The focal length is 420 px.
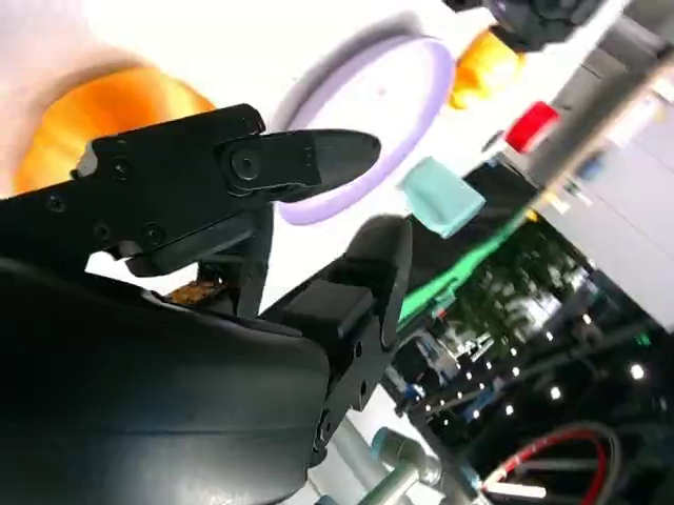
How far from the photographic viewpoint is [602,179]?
6.812 ft

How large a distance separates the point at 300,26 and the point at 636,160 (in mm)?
2211

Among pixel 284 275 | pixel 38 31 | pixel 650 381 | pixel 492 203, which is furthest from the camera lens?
pixel 650 381

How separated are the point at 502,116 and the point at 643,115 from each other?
142.8cm

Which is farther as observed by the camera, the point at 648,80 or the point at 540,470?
the point at 540,470

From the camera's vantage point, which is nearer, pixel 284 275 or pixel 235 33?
pixel 235 33

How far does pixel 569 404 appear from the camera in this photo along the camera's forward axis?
4.247 meters

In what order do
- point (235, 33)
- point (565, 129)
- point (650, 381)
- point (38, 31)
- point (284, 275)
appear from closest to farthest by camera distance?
point (38, 31) → point (235, 33) → point (284, 275) → point (565, 129) → point (650, 381)

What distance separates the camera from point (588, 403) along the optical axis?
414.2 cm

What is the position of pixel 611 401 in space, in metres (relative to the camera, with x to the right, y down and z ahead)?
(2.699, 1.433, 4.025)

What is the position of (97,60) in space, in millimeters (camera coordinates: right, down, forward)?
(-103, -84, 175)

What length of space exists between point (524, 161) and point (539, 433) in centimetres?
347.6

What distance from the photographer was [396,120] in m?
0.393

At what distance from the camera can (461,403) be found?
15.647 feet

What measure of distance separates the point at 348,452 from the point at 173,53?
1.593 meters

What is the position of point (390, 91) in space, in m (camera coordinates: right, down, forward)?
(0.044, -0.140, 0.347)

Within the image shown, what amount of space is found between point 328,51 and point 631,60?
1.896 metres

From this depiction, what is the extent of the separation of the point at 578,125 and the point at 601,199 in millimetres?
503

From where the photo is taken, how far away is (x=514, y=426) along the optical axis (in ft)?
14.734

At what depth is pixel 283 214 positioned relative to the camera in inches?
13.60

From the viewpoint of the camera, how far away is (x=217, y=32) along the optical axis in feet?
0.666

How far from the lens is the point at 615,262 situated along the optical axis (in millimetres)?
2322

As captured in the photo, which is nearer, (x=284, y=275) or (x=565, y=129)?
(x=284, y=275)
